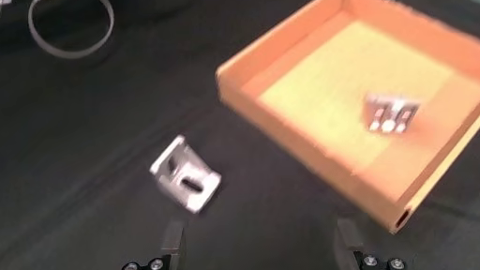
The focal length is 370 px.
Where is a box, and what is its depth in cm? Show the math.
Location: (300, 83)
Opposite edges: (290, 17), (461, 149)
Size in the image = sqrt((461 - 290)**2 + (149 - 17)**2) = 216 px
True size ~ 20.2 cm
Depth = focal length * true size / size in the image = 370 * 20.2 / 216 = 34.6 cm
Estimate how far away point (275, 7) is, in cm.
46.6
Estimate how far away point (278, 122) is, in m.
0.31
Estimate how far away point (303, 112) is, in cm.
35.7
